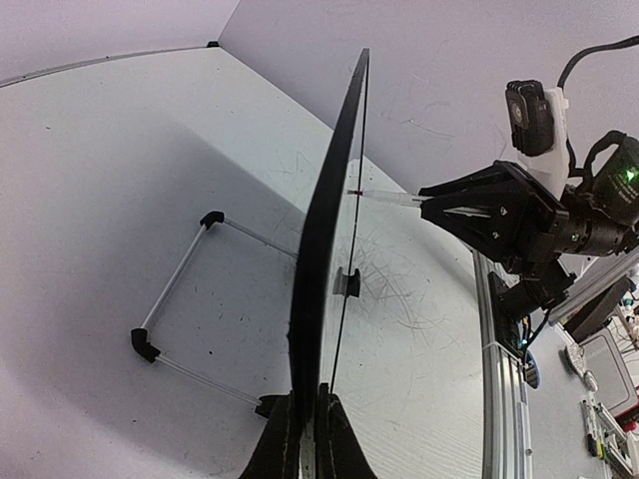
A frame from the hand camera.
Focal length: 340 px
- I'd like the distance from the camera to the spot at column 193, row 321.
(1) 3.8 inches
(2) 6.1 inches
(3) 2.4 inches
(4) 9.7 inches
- 4
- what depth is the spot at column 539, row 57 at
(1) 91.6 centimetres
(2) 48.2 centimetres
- 2
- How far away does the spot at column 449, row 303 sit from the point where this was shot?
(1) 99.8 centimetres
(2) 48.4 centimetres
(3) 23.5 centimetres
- 2
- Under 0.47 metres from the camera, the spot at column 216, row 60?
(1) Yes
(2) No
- 2
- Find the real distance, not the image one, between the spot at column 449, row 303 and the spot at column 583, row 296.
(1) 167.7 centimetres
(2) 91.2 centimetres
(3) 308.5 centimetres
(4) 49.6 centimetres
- 4
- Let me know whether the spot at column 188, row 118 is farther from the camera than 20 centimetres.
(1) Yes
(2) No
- 1
